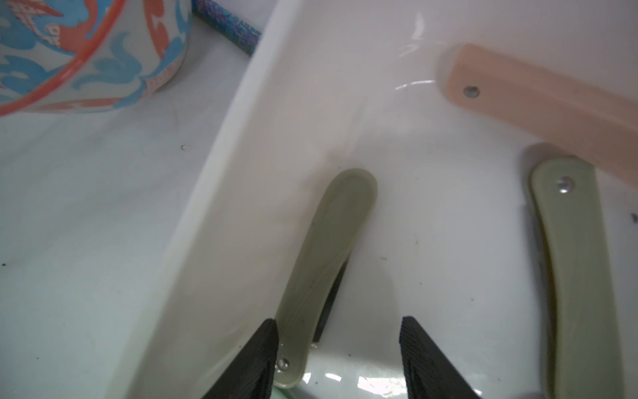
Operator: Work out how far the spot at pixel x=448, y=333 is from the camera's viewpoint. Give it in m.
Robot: Close to 0.096m.
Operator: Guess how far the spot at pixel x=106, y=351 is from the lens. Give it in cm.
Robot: Close to 12.2cm.
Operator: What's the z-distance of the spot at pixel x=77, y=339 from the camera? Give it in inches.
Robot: Roughly 4.9in from the viewpoint.
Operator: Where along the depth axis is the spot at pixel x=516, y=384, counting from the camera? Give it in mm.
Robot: 92mm, roughly.
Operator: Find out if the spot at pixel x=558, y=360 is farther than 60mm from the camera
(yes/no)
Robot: yes
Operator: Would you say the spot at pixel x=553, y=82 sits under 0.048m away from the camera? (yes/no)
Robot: no
